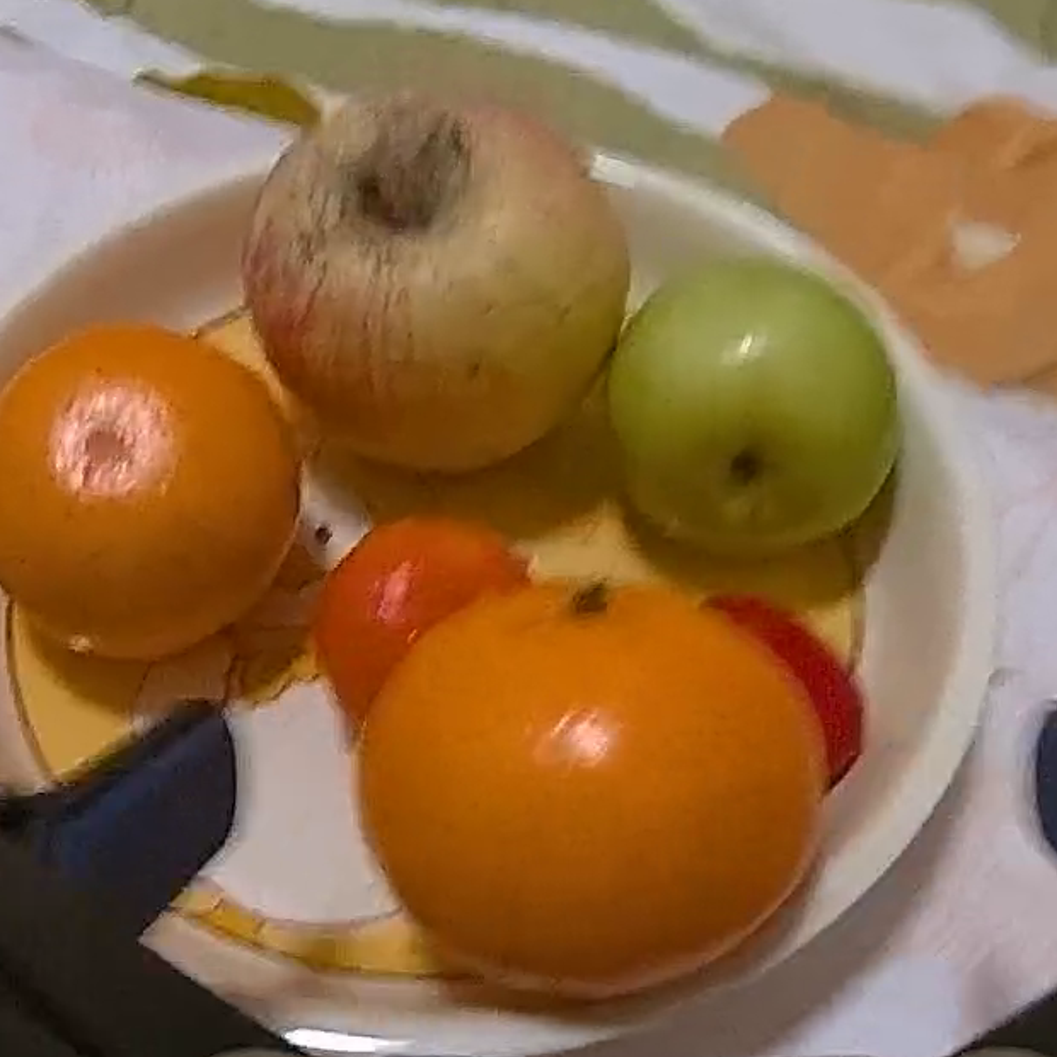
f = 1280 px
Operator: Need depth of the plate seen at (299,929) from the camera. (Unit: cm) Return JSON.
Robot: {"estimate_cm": 18.8}
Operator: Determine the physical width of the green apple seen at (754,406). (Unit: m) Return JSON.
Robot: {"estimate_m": 0.050}
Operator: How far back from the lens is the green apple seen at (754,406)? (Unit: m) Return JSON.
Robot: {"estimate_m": 0.218}
